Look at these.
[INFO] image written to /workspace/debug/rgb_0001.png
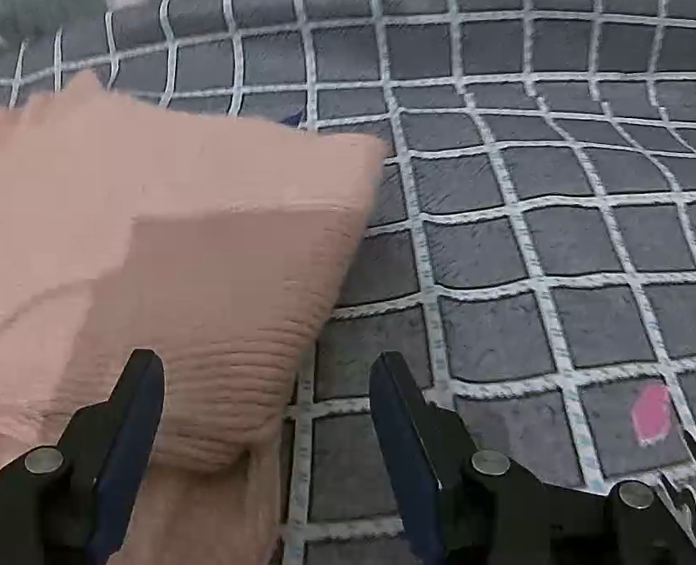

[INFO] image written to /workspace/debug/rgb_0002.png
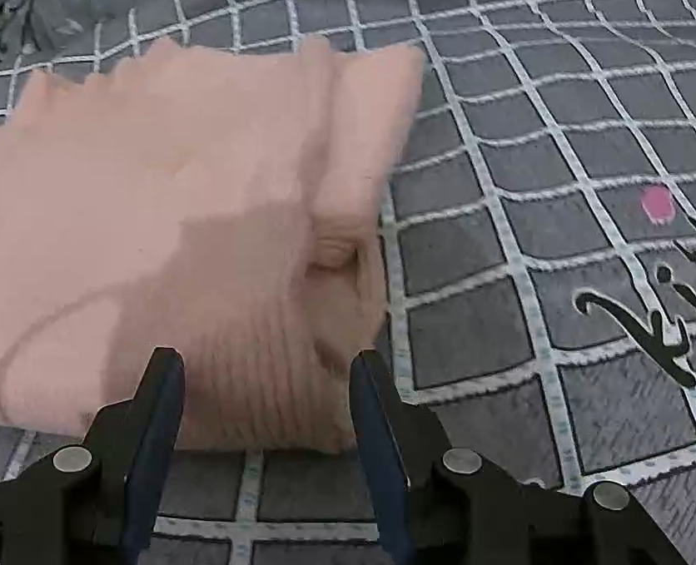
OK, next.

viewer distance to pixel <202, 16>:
33.7 centimeters
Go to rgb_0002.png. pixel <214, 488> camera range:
13.3 centimeters
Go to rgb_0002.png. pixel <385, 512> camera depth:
8.1 centimeters
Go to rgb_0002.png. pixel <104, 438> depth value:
8.1 centimeters
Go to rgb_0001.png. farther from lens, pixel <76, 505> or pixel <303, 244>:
Pixel <303, 244>
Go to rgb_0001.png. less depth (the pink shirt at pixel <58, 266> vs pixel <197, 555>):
Pixel <197, 555>
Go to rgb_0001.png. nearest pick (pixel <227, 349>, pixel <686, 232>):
Pixel <227, 349>
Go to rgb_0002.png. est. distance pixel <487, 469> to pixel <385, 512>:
1.8 centimeters
